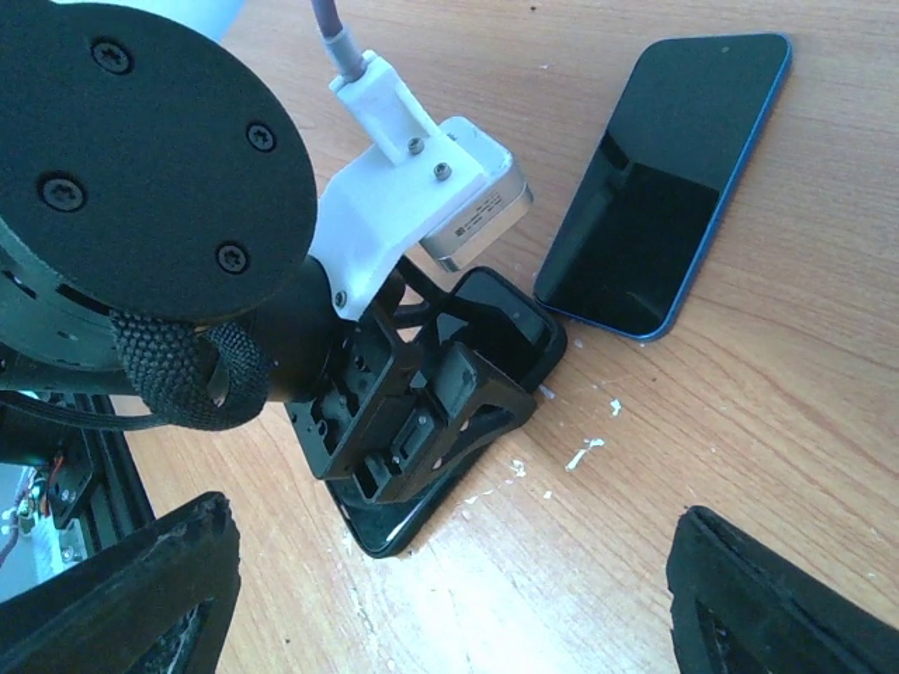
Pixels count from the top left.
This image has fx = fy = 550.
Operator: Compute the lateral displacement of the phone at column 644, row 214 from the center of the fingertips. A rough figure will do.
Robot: Measured sideways from the fingers, the position of the phone at column 644, row 214 is 8 centimetres to the right.
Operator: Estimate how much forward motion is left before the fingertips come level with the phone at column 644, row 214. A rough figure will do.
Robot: The fingertips would draw level with the phone at column 644, row 214 after a forward move of 18 centimetres.
